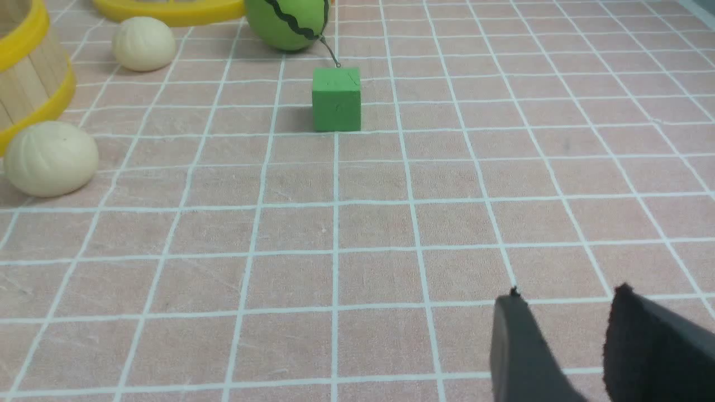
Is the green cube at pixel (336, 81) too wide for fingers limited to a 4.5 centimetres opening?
no

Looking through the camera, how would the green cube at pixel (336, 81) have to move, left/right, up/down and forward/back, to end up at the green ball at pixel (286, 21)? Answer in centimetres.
4.6 centimetres left, 6.8 centimetres up, 6.6 centimetres forward

